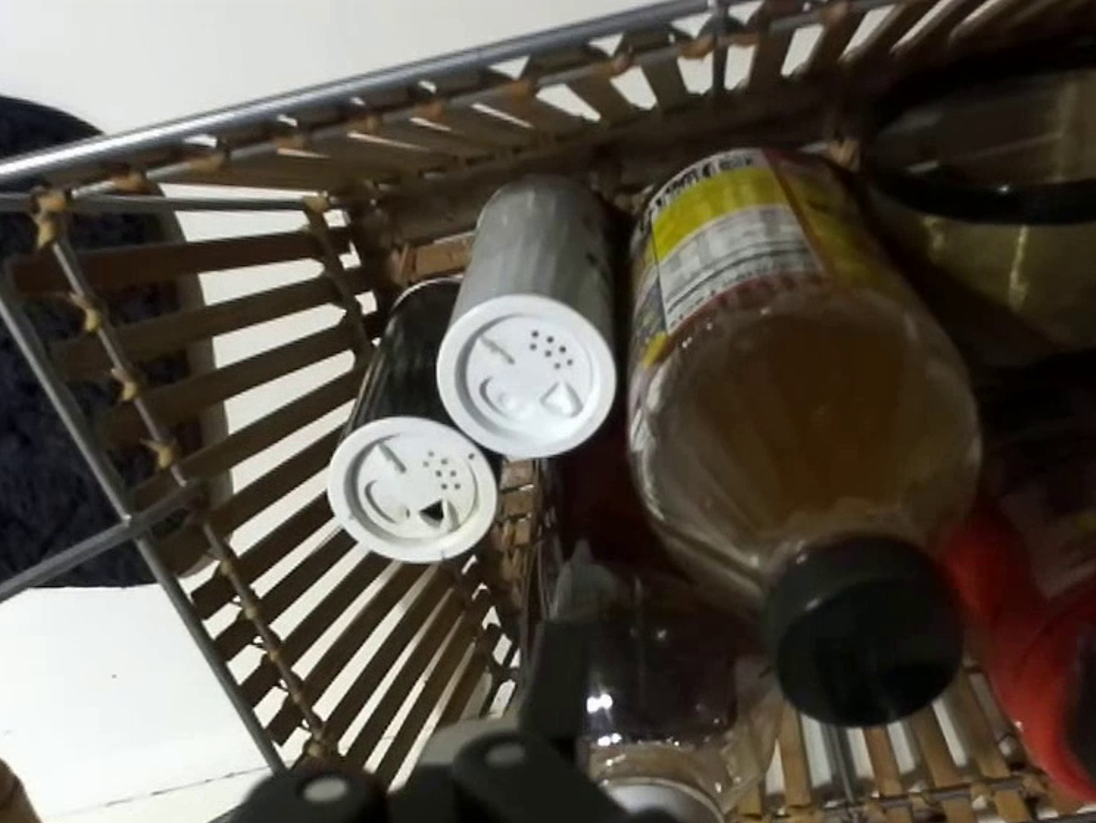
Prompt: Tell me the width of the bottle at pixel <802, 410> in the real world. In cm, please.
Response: 7 centimetres.

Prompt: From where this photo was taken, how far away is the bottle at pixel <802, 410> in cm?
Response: 20 centimetres.

